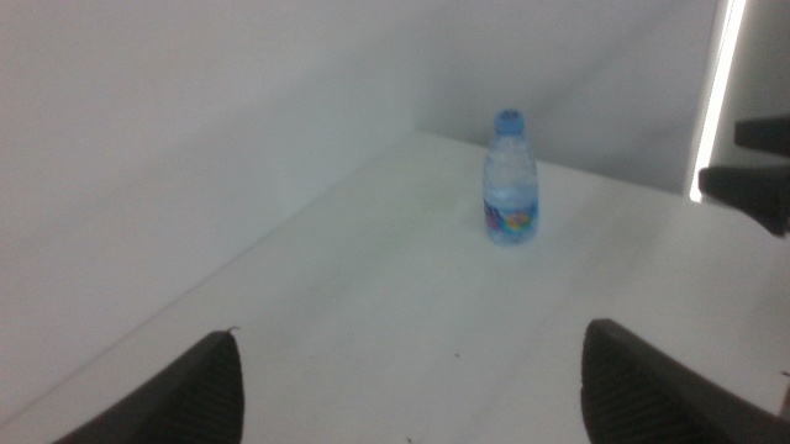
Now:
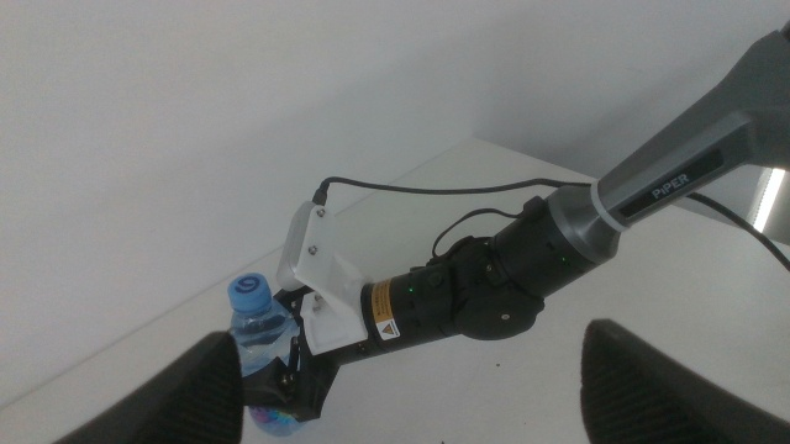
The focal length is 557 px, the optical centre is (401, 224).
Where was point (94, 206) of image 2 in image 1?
[28, 240]
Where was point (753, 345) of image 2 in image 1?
[697, 303]
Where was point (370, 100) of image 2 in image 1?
[307, 102]
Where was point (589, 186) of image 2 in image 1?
moved
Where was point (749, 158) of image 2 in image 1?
moved
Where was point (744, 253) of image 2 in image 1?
[682, 215]
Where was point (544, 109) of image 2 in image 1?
[484, 94]
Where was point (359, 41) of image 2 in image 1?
[288, 44]
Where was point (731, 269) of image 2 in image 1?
[670, 232]
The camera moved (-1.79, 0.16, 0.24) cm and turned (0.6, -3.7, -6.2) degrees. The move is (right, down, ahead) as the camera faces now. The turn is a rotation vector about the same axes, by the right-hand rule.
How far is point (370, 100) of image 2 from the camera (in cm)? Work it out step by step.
Same point in image 1: (307, 102)
Lens distortion: small
Corrected for the turn = (307, 102) rotated by (-0.6, 3.7, 6.2) degrees = (357, 102)
Parallax in x = 357 - 370 = -13 px
Pixels from centre = 357 - 401 = -44 px
Depth = (focal length * move right - pixels from centre * move ahead) / parallax = (557 * (-1.79) - (-44) * 0.24) / (-13) = (-997.03 - (-10.56)) / (-13) = -986.47 / (-13) = 75.9 cm
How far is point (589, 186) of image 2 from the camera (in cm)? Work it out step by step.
Same point in image 1: it moved, so can't triangulate
Depth by eye ~ 36.0 cm
